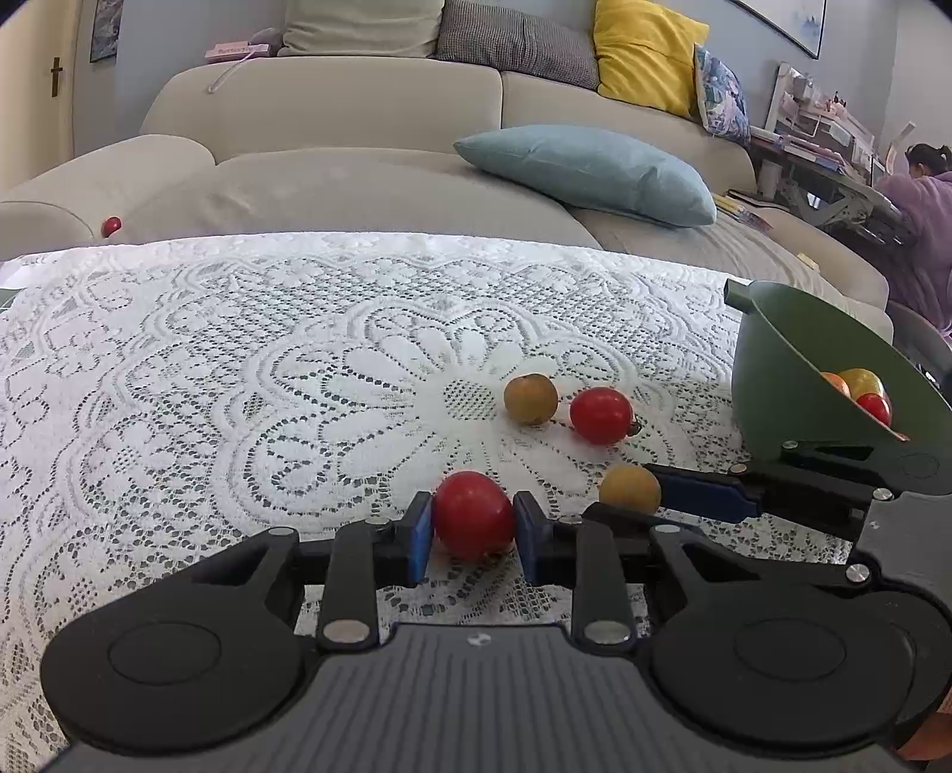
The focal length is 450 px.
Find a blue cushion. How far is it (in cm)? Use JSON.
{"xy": [586, 167], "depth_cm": 63.6}
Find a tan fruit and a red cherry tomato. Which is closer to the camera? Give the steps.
Tan fruit: at (530, 398), depth ≈ 21.6 cm
Red cherry tomato: at (474, 521), depth ≈ 13.8 cm
Compare the depths: 13.8 < 21.6
Answer: red cherry tomato
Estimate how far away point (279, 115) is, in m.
0.87
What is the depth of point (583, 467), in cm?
20.9
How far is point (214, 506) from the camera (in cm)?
15.6
